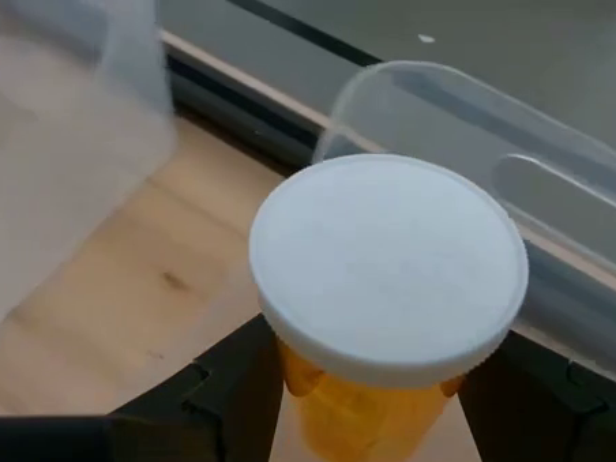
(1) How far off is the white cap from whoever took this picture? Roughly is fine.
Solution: 7cm.
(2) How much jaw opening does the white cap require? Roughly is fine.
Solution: 4cm.
